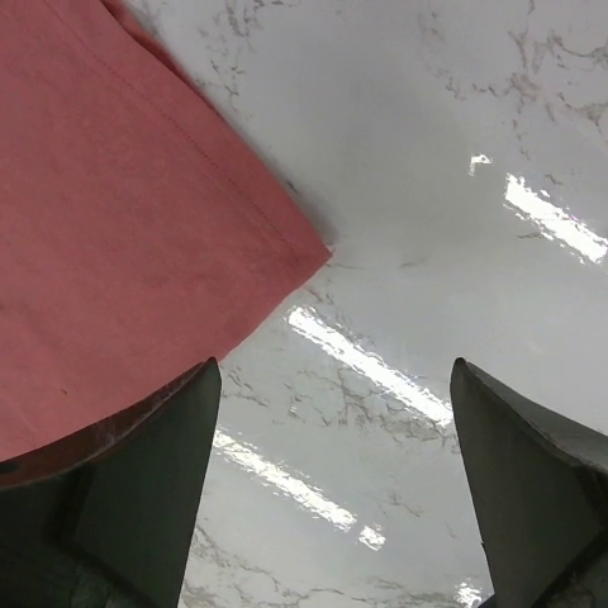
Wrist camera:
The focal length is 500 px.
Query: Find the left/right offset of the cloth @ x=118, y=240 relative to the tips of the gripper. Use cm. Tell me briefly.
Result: It's 9.3 cm left.
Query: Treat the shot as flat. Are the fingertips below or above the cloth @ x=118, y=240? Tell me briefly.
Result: In the shot, the fingertips are below the cloth @ x=118, y=240.
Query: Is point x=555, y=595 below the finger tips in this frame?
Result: Yes.
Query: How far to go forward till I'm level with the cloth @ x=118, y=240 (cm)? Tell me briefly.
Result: Around 8.0 cm to go.
